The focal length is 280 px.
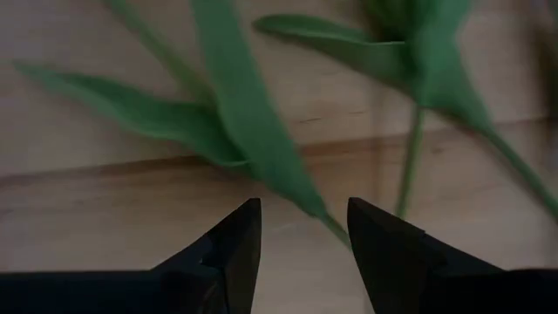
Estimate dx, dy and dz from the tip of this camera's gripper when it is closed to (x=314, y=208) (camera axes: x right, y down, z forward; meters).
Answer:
(0.005, 0.003, 0.020)

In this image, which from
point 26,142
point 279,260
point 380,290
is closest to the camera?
point 380,290

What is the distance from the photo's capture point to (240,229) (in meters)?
0.07

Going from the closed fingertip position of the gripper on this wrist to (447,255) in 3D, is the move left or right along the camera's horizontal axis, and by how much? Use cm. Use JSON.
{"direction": "right", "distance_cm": 2.7}

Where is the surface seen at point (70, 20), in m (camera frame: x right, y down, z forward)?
(-0.073, -0.048, 0.097)

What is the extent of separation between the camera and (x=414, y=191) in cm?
14.1

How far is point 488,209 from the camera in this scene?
153 millimetres

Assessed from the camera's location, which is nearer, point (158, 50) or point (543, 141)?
point (158, 50)

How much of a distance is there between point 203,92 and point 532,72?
155mm

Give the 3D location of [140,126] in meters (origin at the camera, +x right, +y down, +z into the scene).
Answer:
(-0.054, -0.012, 0.108)

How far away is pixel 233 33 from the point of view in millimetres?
108

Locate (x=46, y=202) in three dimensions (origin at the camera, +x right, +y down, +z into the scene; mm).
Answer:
(-92, 17, 110)

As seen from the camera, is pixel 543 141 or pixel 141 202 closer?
pixel 141 202

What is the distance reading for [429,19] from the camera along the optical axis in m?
0.11

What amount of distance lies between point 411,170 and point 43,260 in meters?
0.17

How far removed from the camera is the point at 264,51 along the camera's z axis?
4.42 inches

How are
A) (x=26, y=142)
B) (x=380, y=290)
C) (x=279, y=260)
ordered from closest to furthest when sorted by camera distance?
1. (x=380, y=290)
2. (x=26, y=142)
3. (x=279, y=260)

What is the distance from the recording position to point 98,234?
11.6cm

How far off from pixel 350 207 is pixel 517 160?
10.9cm

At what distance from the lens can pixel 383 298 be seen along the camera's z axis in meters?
0.08

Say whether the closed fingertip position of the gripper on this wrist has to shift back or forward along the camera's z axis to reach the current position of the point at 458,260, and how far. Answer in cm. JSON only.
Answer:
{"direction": "back", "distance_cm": 5.0}

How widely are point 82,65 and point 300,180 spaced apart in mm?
94

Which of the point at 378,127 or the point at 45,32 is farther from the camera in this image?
the point at 378,127

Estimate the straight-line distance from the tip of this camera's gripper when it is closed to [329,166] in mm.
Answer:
28

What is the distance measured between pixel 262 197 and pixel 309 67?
59 millimetres

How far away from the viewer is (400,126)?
13.1cm

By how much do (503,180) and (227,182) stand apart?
145 millimetres
